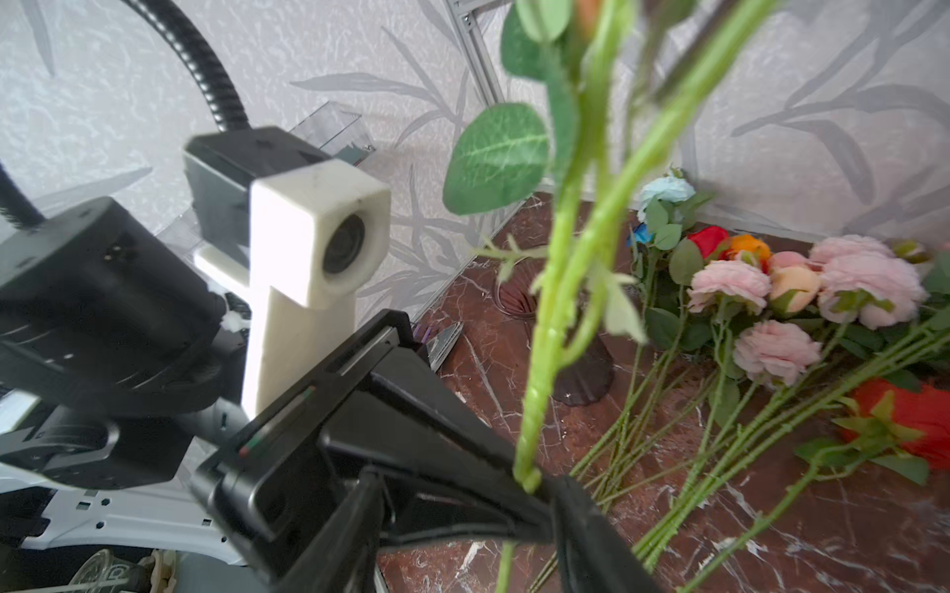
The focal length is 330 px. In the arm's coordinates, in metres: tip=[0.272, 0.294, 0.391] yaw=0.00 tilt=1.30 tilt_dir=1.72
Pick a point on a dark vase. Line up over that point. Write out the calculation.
Dark vase: pixel (582, 384)
Where the gripper would land: (490, 511)
Gap right in the image ~ 0.015 m
Gap up in the image ~ 0.204 m
Image right, in the arm's axes = (cos(yaw), sin(yaw)) = (cos(0.00), sin(0.00)) = (1.000, 0.000)
Image up, in the arm's axes = (-sin(yaw), cos(yaw)) = (0.000, 1.000)
Move = gap right * image right + gap up * image up = 0.015 * (1.000, 0.000) + 0.204 * (0.000, 1.000) = (0.015, 0.204) m
Target = tip + move = (0.272, 0.294) + (0.015, 0.204) = (0.287, 0.498) m
Length of the move = sqrt(0.015**2 + 0.204**2) = 0.205 m
Lined up to begin with (within 0.02 m)? 0.205 >= 0.02, so no
